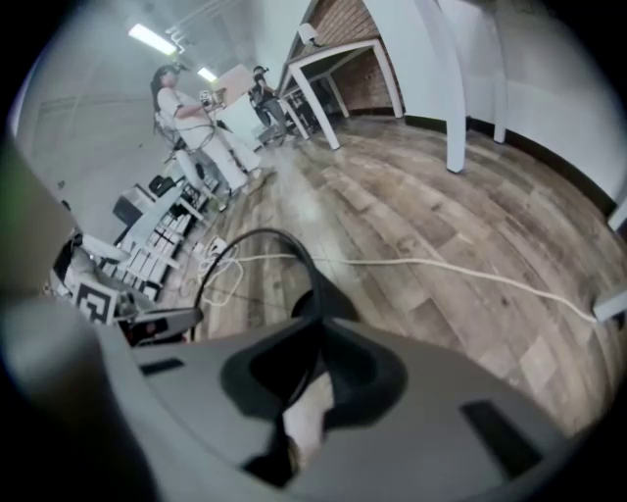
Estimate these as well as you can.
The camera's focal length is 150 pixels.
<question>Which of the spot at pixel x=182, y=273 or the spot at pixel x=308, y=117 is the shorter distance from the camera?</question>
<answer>spot at pixel x=182, y=273</answer>
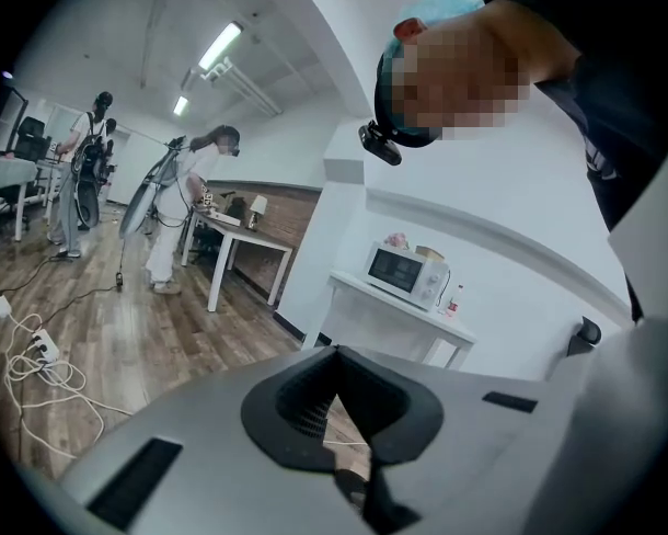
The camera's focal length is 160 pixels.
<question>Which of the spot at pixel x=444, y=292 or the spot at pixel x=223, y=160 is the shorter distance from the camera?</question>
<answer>spot at pixel x=444, y=292</answer>
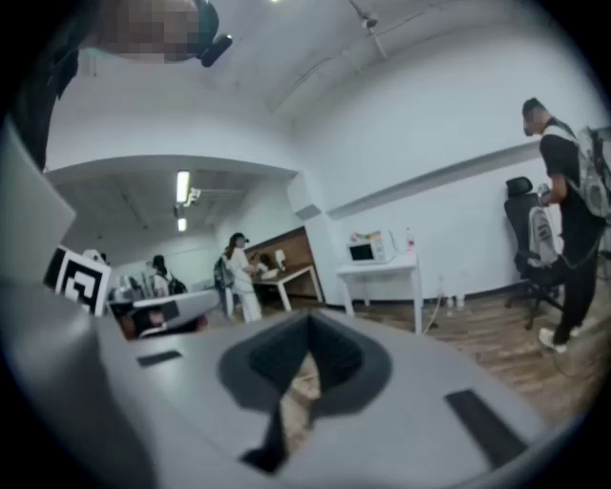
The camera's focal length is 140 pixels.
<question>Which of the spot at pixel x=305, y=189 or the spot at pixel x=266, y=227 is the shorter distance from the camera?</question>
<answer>spot at pixel x=305, y=189</answer>
